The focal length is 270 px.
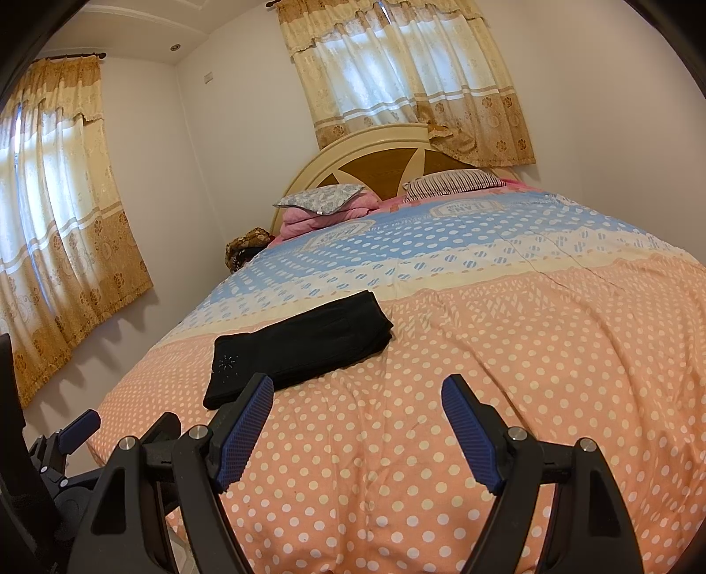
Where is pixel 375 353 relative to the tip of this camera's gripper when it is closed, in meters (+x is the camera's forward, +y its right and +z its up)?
(0.253, 0.028, -0.032)

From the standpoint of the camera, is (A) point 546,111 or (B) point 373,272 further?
(A) point 546,111

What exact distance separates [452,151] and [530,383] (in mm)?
1753

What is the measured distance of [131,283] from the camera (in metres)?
1.162

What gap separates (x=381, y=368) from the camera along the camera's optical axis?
0.340m

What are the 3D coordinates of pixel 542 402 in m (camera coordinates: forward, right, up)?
(0.197, 0.174, -0.090)

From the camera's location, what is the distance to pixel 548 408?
7.42 inches

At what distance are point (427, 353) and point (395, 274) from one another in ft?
0.989

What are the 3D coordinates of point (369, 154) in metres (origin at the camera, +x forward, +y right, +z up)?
(1.633, 0.103, 1.013)

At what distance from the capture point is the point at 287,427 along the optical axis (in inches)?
11.47

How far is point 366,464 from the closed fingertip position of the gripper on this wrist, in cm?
14.7

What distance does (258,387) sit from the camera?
100 millimetres

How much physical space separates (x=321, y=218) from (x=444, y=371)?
1296mm

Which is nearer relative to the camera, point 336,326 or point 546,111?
point 336,326

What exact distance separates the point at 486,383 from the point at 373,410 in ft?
0.403

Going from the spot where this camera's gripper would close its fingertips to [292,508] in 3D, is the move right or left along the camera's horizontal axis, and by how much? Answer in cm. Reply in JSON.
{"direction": "left", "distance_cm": 5.9}

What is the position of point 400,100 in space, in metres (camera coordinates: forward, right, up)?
(1.446, 0.313, 1.392)

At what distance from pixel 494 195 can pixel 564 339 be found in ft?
3.649

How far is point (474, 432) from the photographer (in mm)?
79

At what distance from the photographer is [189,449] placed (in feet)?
0.205

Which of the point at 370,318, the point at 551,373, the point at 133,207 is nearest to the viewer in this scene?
the point at 551,373

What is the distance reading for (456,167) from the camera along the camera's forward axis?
1566 millimetres

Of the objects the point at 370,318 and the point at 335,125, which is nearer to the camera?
the point at 370,318

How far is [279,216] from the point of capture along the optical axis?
1914mm

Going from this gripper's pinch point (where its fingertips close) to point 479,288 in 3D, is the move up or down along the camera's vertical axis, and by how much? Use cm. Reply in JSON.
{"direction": "up", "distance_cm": 6.5}

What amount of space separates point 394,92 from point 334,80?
432 mm

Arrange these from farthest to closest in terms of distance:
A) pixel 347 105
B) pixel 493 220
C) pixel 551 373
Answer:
pixel 347 105, pixel 493 220, pixel 551 373
